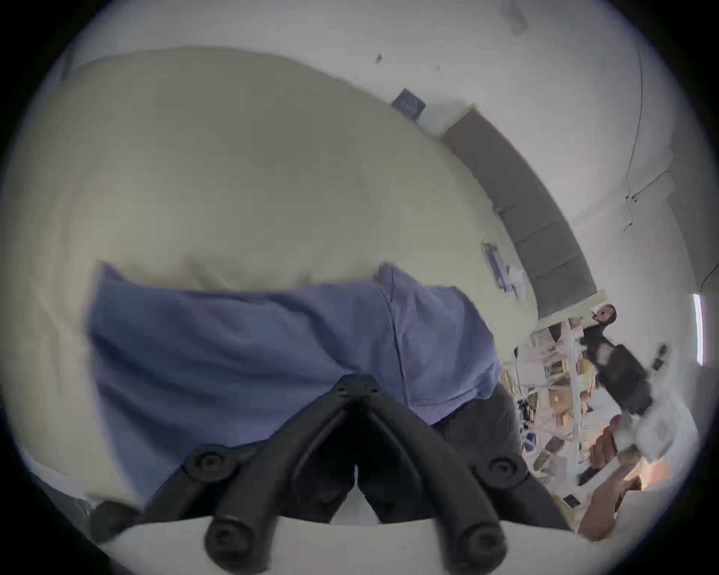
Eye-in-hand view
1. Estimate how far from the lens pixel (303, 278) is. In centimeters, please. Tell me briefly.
Relative to the camera, pixel (303, 278) sits at a depth of 18.9 centimeters.
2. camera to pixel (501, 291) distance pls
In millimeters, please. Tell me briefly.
Seen from the camera, pixel (501, 291) lies at a depth of 516 millimeters.
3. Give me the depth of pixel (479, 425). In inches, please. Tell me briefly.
From where the picture was taken, pixel (479, 425) is about 10.2 inches away.
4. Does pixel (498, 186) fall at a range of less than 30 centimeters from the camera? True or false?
False.
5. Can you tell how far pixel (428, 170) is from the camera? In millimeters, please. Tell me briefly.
From the lens, pixel (428, 170) is about 540 millimeters away.
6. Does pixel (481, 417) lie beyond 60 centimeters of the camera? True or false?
False.
